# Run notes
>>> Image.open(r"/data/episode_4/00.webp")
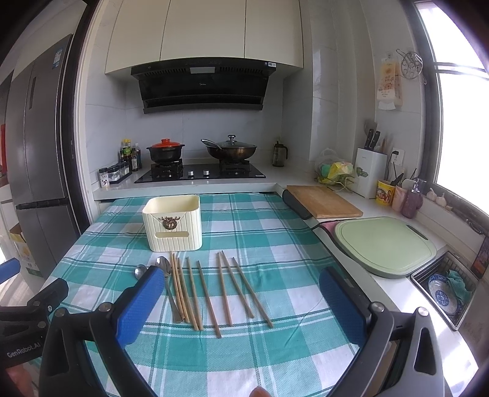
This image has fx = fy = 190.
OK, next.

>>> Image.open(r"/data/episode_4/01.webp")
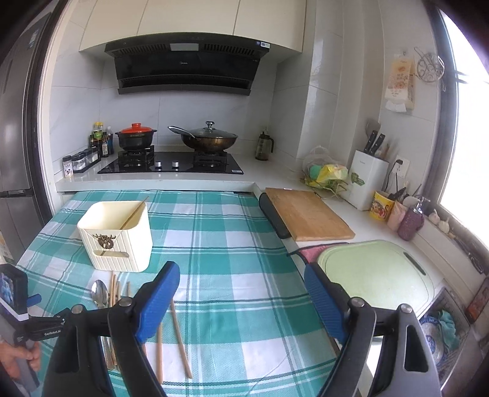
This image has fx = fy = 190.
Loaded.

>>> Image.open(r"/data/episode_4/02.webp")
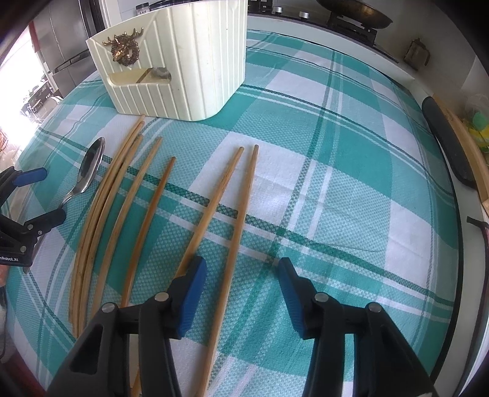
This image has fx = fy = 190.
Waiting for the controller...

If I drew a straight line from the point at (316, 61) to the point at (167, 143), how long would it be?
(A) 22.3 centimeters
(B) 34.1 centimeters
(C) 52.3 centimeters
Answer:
(B) 34.1 centimeters
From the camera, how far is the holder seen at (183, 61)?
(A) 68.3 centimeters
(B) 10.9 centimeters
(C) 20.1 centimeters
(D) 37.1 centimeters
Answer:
(B) 10.9 centimeters
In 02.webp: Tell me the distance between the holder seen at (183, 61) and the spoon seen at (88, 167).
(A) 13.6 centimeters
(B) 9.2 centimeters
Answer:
(A) 13.6 centimeters
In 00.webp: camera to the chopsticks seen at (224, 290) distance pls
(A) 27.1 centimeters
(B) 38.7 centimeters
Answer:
(B) 38.7 centimeters
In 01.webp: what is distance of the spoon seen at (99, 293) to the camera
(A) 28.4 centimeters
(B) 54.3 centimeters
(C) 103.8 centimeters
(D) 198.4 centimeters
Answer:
(A) 28.4 centimeters
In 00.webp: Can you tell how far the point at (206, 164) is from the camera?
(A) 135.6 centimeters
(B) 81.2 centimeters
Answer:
(A) 135.6 centimeters
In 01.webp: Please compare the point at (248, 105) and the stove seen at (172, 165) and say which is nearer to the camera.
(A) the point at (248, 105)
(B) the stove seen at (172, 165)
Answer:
(B) the stove seen at (172, 165)
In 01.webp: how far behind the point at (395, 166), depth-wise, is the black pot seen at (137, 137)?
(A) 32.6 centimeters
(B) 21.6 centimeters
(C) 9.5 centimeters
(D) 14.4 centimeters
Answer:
(B) 21.6 centimeters
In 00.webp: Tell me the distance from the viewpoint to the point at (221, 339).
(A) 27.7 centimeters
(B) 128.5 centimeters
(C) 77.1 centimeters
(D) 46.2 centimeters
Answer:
(A) 27.7 centimeters
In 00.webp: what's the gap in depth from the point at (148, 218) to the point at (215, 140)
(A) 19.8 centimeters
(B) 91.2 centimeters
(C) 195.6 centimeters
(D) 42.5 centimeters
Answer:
(B) 91.2 centimeters
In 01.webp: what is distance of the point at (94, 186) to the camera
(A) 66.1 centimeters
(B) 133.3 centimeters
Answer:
(A) 66.1 centimeters
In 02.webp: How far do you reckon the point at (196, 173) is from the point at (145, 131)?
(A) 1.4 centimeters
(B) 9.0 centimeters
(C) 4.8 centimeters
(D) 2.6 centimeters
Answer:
(B) 9.0 centimeters
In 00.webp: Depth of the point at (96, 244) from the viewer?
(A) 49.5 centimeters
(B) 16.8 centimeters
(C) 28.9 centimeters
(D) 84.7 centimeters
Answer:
(A) 49.5 centimeters
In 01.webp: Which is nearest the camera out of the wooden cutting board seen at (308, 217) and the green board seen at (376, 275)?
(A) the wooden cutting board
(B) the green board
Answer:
(B) the green board
